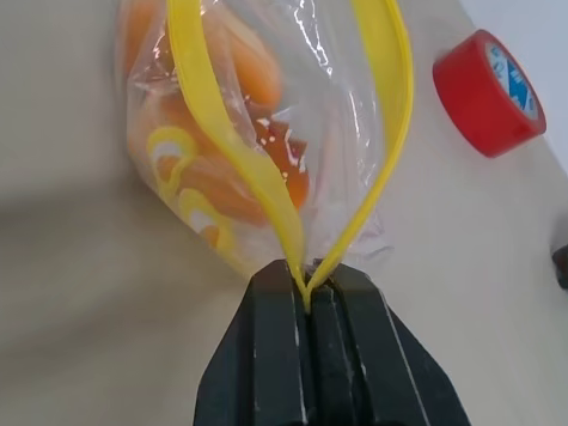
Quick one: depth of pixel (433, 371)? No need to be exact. roughly 7 centimeters
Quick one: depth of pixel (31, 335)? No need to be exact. roughly 13 centimeters
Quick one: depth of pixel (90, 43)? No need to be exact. roughly 19 centimeters
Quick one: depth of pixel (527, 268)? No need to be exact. roughly 41 centimeters
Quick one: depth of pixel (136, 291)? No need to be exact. roughly 16 centimeters
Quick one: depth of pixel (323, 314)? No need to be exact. roughly 7 centimeters
